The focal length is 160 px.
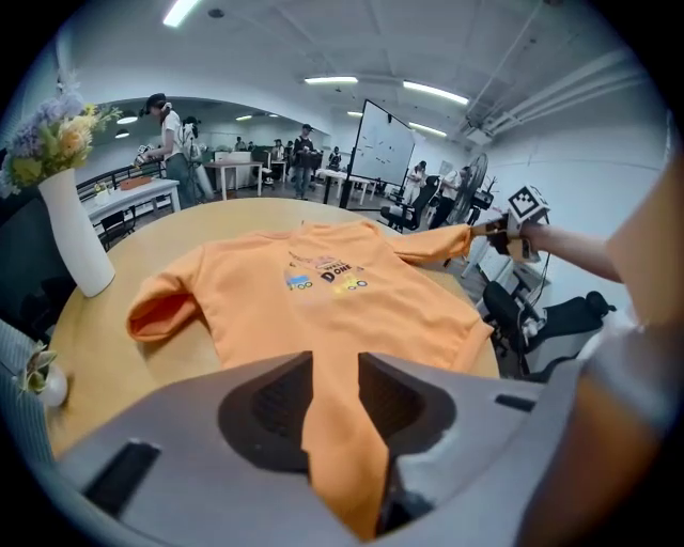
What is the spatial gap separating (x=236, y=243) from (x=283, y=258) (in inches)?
3.78

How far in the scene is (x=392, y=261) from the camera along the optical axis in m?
0.346

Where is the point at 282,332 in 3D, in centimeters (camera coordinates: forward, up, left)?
(16.7, -6.6, 6.3)

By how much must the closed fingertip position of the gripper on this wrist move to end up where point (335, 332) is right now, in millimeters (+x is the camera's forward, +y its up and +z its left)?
(75, -18, 13)

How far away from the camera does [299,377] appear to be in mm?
91

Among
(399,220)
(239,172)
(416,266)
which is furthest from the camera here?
(239,172)

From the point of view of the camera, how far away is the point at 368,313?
8.36 inches

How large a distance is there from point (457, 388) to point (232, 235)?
1.515 feet

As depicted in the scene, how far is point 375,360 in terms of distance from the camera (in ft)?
0.318

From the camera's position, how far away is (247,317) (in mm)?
167

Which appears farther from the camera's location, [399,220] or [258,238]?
[399,220]

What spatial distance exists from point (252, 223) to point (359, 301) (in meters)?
0.387

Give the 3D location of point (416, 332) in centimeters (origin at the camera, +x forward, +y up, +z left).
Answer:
(19.6, -8.0, -10.3)

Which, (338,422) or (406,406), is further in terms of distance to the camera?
(338,422)

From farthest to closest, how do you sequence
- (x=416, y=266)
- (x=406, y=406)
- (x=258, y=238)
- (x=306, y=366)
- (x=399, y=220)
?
(x=399, y=220) > (x=416, y=266) > (x=258, y=238) > (x=306, y=366) > (x=406, y=406)

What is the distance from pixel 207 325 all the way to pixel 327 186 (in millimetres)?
2958

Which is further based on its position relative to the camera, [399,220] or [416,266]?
[399,220]

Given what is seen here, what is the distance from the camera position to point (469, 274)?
7.290 ft

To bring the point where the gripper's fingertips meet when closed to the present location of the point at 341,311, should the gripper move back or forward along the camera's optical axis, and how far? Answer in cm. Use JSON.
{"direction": "forward", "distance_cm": 10.1}

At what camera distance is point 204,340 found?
0.511ft

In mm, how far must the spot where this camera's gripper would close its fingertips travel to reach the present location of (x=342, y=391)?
60

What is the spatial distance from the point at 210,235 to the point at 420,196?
2.380m

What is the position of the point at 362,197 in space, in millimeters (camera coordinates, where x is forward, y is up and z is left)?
(3711, 1875, -582)

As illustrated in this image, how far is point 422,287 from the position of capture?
279 mm

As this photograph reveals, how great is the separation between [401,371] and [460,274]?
2.753m

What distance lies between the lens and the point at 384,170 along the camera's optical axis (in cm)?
190.3

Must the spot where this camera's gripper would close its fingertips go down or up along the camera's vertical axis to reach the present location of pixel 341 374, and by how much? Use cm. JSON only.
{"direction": "down", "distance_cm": 4.6}
